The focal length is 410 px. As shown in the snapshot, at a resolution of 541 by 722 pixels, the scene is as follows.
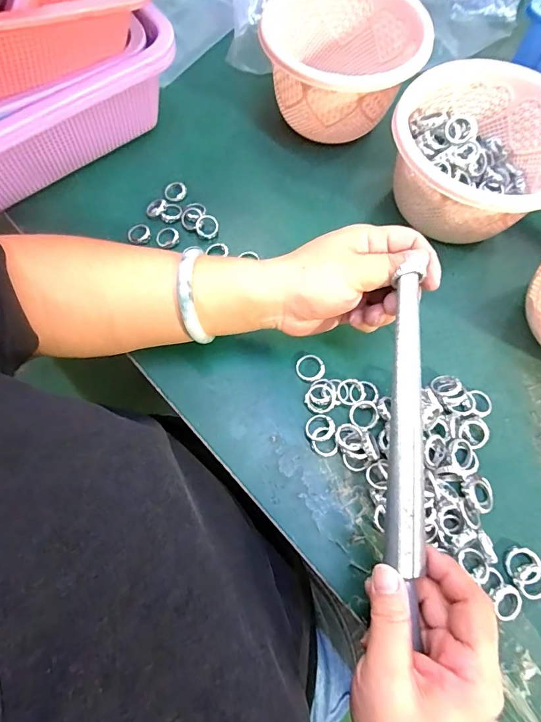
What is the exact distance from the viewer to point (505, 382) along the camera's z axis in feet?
1.111

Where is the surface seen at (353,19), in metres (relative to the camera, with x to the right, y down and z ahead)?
(0.084, -0.346, 0.412)

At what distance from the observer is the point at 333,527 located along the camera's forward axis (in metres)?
0.294

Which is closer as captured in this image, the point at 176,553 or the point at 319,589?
the point at 176,553

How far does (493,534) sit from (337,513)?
0.110 meters

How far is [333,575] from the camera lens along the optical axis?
285 millimetres

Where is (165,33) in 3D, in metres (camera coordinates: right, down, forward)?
(-0.089, -0.278, 0.338)

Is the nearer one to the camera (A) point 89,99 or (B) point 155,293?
(B) point 155,293

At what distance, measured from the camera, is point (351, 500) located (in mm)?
300

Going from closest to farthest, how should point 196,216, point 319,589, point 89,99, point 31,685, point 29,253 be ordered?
point 31,685, point 29,253, point 89,99, point 196,216, point 319,589

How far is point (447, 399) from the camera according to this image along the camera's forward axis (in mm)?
321

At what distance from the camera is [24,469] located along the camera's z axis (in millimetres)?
162

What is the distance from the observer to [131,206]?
1.239 ft

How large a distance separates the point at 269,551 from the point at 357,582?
8.0 cm

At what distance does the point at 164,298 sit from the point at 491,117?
1.128 ft

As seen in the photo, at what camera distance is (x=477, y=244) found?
385 mm

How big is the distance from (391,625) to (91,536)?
164 mm

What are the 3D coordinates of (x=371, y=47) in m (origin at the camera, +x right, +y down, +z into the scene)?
(0.104, -0.324, 0.422)

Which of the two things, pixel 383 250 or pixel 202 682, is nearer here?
pixel 202 682

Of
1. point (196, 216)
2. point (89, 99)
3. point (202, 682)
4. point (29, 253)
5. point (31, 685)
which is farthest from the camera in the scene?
point (196, 216)

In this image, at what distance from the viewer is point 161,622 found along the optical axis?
16.8cm

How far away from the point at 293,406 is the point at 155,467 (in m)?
0.139

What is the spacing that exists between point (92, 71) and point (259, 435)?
319 mm
